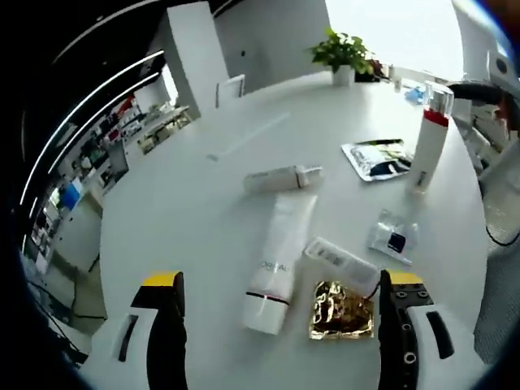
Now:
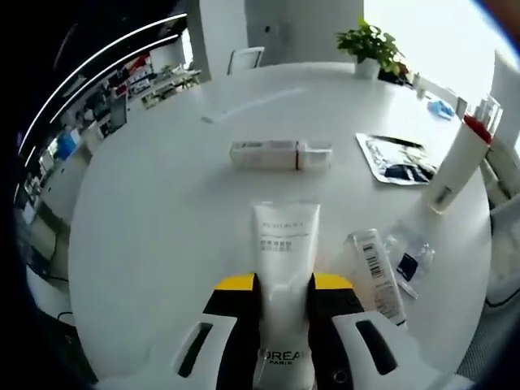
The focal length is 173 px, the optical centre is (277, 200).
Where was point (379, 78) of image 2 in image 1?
[355, 81]
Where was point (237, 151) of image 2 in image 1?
[249, 181]
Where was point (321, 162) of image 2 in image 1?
[316, 177]
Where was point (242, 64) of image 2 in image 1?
[228, 95]
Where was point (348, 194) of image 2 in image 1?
[342, 197]
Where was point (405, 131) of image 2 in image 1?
[386, 128]
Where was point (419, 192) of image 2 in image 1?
[401, 181]
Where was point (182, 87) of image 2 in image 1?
[172, 124]
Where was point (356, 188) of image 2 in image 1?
[347, 192]
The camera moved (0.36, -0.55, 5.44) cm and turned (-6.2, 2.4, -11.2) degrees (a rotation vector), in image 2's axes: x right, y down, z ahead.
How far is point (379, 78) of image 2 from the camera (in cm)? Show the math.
In image 1: (355, 81)
Lens distortion: too large to triangulate
Depth ≈ 69.4 cm
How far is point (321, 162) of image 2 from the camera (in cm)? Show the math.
In image 1: (316, 177)
Lens distortion: small
With the camera's turn undone = (316, 177) rotated by (6.2, -2.4, 11.2) degrees = (315, 165)
Parallax in x = 315 - 321 = -6 px, too small to triangulate
Depth ≈ 19.5 cm
